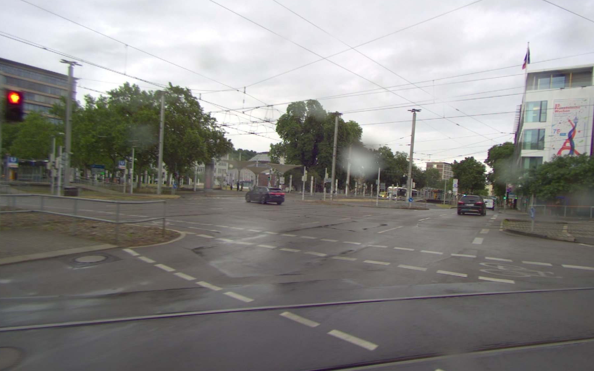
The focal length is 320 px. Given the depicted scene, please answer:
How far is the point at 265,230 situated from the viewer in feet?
34.3

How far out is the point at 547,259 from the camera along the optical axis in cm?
683

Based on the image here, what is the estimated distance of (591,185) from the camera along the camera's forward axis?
2810 cm

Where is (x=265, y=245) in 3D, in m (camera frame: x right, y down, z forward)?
(-0.76, 1.40, 7.85)

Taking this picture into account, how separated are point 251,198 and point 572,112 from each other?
36.3 meters

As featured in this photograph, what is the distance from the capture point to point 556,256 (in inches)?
281

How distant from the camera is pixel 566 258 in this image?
275 inches

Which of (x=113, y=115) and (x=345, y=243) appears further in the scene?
(x=113, y=115)

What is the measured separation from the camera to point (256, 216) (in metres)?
15.0

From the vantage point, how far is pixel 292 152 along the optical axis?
77.7 metres

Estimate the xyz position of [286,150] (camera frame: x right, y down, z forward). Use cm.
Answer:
(-251, -814, 7810)

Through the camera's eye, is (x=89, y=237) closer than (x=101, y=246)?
No

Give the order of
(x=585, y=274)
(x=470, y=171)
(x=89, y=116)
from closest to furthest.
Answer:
1. (x=585, y=274)
2. (x=89, y=116)
3. (x=470, y=171)

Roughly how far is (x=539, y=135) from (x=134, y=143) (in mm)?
48411

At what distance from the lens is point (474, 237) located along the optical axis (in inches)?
403

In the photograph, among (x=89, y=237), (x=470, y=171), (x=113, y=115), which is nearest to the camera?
(x=89, y=237)

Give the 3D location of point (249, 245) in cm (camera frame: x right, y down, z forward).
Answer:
(-116, 140, 783)

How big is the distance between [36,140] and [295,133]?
51.6 m

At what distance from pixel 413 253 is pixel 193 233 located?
5.95 m

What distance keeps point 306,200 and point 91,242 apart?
95.8ft

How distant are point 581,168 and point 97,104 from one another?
2482 inches

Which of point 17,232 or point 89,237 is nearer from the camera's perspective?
point 89,237

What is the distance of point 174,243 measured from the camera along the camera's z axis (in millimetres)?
7828
